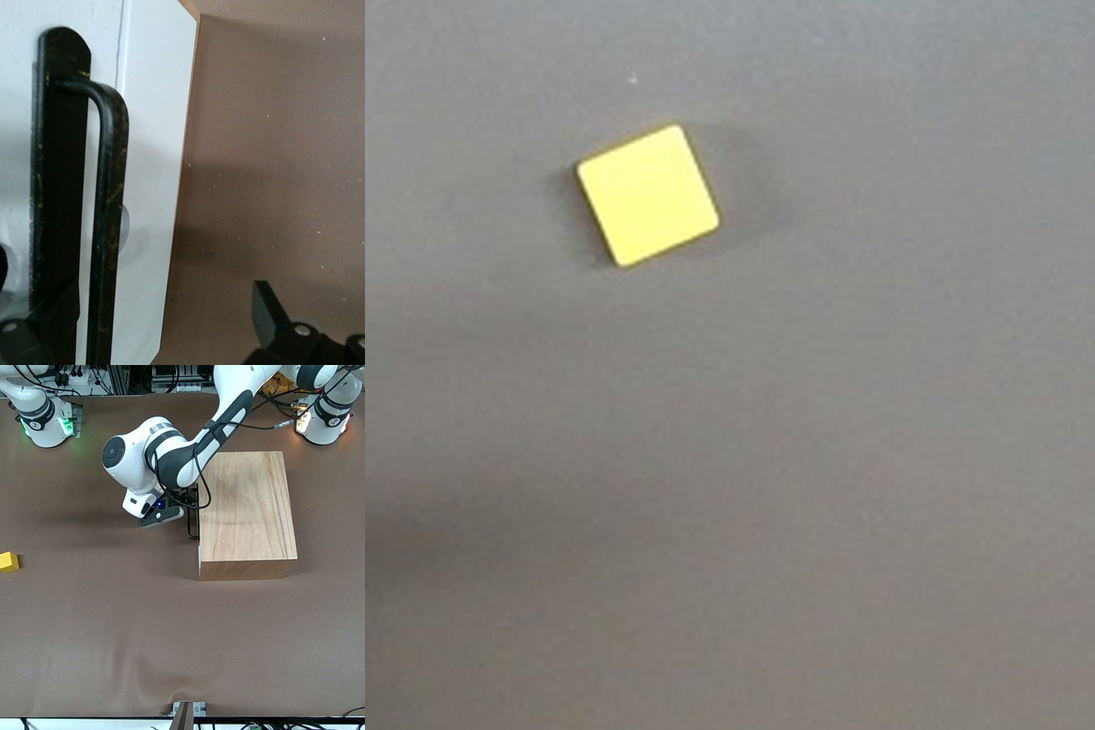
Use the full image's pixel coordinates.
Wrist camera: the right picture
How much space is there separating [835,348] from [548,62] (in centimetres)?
19.7

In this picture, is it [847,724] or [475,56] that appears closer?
[475,56]

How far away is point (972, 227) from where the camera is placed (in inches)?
25.74

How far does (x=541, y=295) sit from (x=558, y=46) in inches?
4.74

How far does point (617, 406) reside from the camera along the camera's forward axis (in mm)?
661

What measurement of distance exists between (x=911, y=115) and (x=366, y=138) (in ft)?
0.86

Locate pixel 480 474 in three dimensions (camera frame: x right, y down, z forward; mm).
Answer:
(-127, 55, 663)

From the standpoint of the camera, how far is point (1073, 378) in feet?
2.21

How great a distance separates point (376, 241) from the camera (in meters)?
0.64

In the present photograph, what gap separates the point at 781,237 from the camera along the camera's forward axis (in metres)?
0.65

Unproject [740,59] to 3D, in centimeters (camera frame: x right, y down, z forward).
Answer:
(0.4, -14.4, 62.9)

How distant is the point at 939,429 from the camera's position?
2.214 ft

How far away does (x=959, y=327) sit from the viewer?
66.4cm

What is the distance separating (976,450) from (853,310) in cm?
9.6

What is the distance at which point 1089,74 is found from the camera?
2.106 ft

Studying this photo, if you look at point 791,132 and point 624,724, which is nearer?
point 791,132

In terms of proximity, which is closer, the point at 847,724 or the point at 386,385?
the point at 386,385

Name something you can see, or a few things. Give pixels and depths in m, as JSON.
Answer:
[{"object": "block", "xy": [647, 190], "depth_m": 0.606}]
